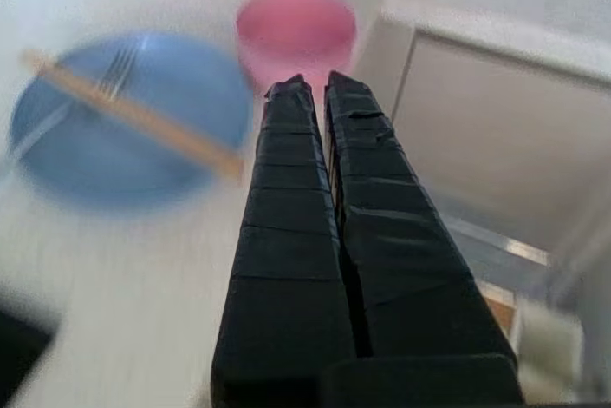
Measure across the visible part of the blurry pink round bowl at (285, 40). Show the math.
Real span ≈ 11.0 cm
Endpoints: (235, 32), (353, 51)
Span in pixels = √((353 - 235)² + (51 - 32)²) = 120 px
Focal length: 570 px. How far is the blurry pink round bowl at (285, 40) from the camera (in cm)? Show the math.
Depth = focal length × real span / span in pixels = 570 × 11.0 / 120 = 52.2 cm
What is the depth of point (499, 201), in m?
0.838
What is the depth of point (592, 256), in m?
0.772
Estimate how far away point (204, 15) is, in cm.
61.4
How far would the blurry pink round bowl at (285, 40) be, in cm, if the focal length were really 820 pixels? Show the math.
Depth = focal length × real span / span in pixels = 820 × 11.0 / 120 = 75.2 cm
